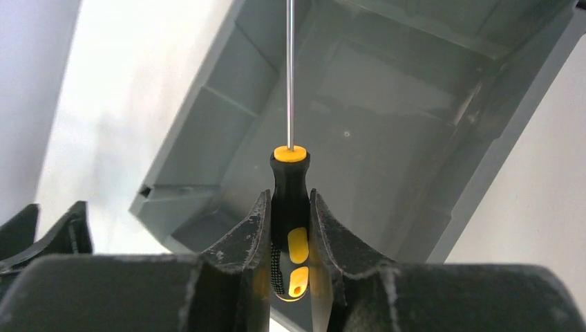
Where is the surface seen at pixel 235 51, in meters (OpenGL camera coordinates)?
(-0.065, 0.124, -0.322)

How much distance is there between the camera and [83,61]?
560mm

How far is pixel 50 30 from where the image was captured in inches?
22.96

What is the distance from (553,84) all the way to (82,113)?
746 mm

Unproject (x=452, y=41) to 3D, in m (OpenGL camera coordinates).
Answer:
(0.211, 0.168, -0.397)

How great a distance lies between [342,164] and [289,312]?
20.5cm

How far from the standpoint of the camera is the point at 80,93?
21.96 inches

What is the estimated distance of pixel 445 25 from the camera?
38.3cm

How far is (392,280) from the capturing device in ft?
0.107

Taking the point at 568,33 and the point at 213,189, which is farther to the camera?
the point at 213,189

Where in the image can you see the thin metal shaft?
(289,69)

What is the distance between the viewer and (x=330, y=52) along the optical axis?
43.8 centimetres

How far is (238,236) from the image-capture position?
0.090 meters

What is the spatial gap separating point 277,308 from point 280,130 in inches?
9.58

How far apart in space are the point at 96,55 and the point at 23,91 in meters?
0.165

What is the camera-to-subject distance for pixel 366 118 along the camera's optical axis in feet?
1.377

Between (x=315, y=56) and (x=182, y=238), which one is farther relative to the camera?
(x=315, y=56)

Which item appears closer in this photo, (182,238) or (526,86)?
(526,86)
